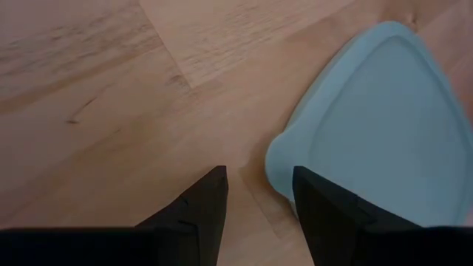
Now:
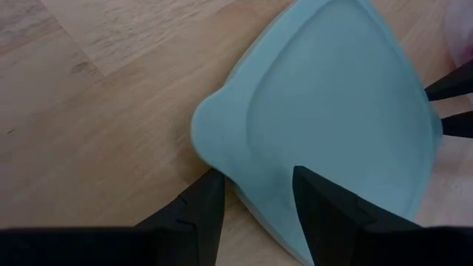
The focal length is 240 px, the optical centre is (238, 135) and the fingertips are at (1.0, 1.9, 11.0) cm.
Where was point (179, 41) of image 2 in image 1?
[254, 61]
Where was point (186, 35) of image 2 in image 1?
[261, 57]
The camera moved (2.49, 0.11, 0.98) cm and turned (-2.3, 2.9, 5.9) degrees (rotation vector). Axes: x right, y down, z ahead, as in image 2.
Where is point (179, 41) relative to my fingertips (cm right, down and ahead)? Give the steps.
In image 1: (254, 61)
Lens distortion: small
With the camera's turn undone = (254, 61) rotated by (2.3, -2.9, -5.9) degrees = (234, 50)
Disparity in x = 234 − 179 = 55 px
Pixels from centre = 234 − 238 = -4 px
Depth = (focal length × move right − pixels from centre × move ahead) / disparity = (240 × 2.49 − (-4) × 0.98) / 55 = (597.6 − (-3.92)) / 55 = 601.52 / 55 = 10.9 cm
Right of the camera = (x − centre x) × depth / focal length = (179 − 238) × 10.9 / 240 = -2.7 cm
Down from the camera = (y − centre y) × depth / focal length = (41 − 135) × 10.9 / 240 = -4.3 cm
From the fingertips = (right, down, depth) − fingertips = (-2.7, -4.3, 10.9) − (1.0, 1.9, 11.0) = (-3.7, -6.2, -0.1) cm
Between the fingers? no
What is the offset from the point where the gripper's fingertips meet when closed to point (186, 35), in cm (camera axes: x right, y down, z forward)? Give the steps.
In image 1: (261, 57)
Lens distortion: small
With the camera's turn undone = (261, 57) rotated by (2.3, -2.9, -5.9) degrees = (240, 45)
Disparity in x = 240 − 186 = 54 px
Pixels from centre = 240 − 238 = 2 px
Depth = (focal length × move right − pixels from centre × move ahead) / disparity = (240 × 2.49 − 2 × 0.98) / 54 = (597.6 − 1.96) / 54 = 595.64 / 54 = 11.0 cm
Right of the camera = (x − centre x) × depth / focal length = (186 − 238) × 11.0 / 240 = -2.4 cm
Down from the camera = (y − centre y) × depth / focal length = (35 − 135) × 11.0 / 240 = -4.6 cm
From the fingertips = (right, down, depth) − fingertips = (-2.4, -4.6, 11.0) − (1.0, 1.9, 11.0) = (-3.4, -6.5, 0.0) cm
Between the fingers? no
